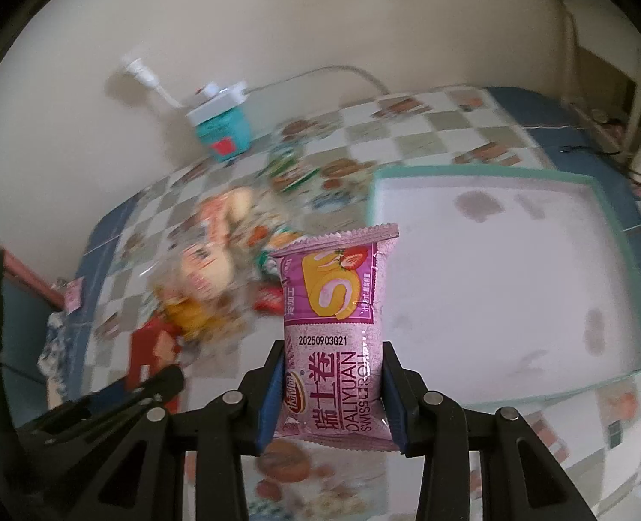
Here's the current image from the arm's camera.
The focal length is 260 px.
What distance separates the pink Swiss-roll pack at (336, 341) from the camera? 9.4 cm.
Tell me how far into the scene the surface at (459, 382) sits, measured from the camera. 16.6 cm.
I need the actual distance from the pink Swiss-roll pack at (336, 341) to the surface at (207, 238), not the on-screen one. 24.4 cm.
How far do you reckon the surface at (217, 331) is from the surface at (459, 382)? 23.8 cm.
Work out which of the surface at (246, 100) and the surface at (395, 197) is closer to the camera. The surface at (395, 197).
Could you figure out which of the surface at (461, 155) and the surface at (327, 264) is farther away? The surface at (461, 155).
